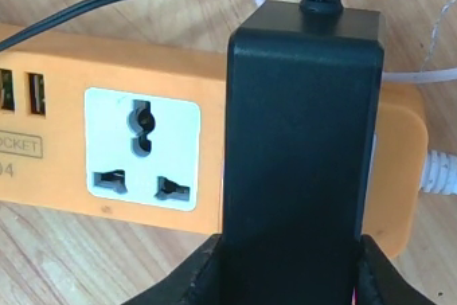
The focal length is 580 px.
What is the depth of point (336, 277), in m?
0.125
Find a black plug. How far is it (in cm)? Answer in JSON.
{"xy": [300, 147], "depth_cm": 11.5}
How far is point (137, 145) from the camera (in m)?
0.169
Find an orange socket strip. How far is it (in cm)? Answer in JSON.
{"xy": [46, 133], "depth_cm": 16.9}
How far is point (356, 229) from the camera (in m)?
0.121
